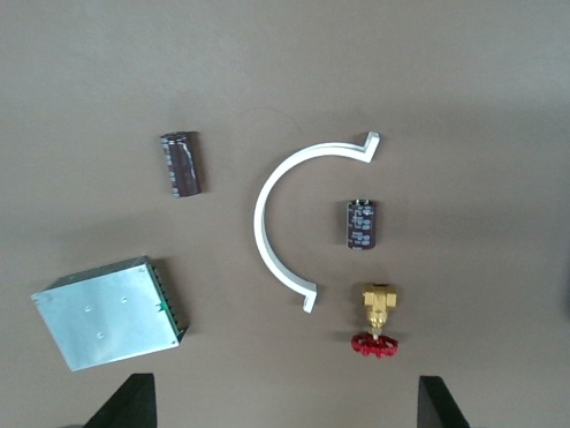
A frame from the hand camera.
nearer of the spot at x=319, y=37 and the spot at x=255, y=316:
the spot at x=319, y=37
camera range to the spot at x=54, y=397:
56.0 centimetres
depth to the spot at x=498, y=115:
43.2 centimetres
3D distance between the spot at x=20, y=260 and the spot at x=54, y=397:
18.2 centimetres
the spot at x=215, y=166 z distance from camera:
46.8 centimetres
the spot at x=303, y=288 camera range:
47.2 centimetres
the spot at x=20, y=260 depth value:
51.1 centimetres
